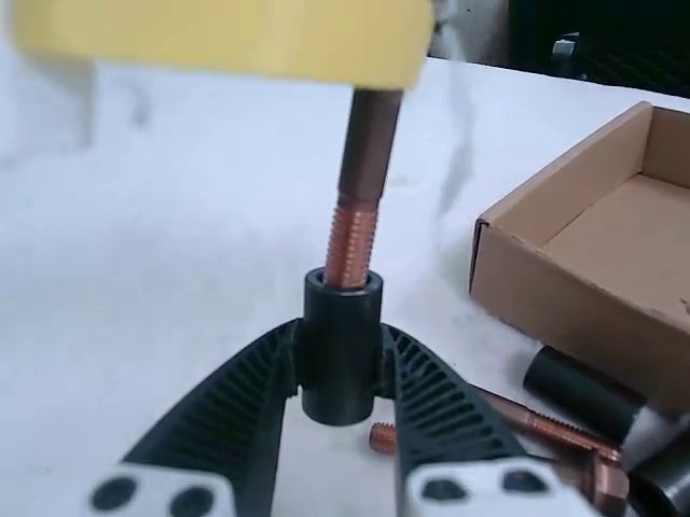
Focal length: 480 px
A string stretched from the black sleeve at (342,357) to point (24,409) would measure 0.161 m.
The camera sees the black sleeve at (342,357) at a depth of 0.118 m.
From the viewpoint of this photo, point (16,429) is 0.193 m away.
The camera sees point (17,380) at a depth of 0.211 m.
